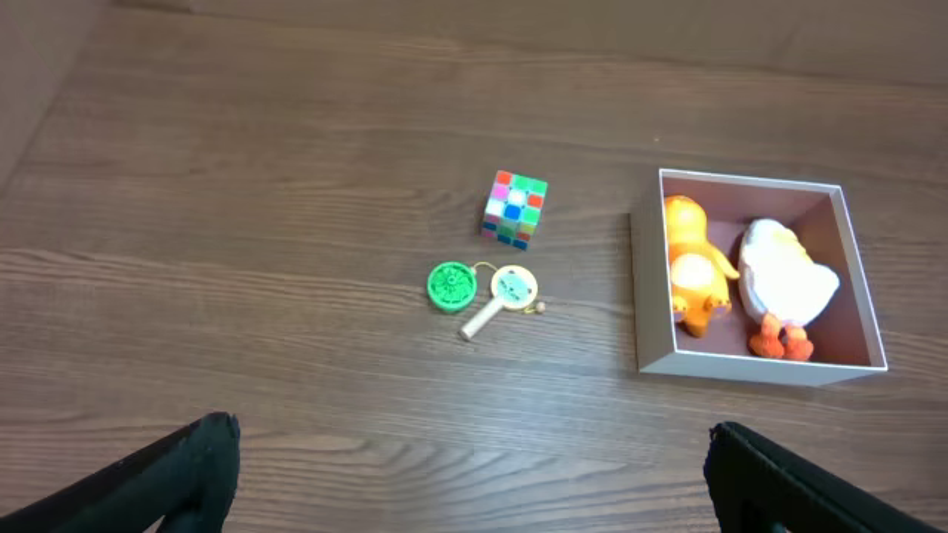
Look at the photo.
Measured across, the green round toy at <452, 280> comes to 5.1 cm.
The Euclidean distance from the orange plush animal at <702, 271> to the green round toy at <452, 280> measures 24.9 cm.
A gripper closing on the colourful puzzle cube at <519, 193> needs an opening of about 5.7 cm.
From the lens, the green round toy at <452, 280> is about 50.6 cm away.
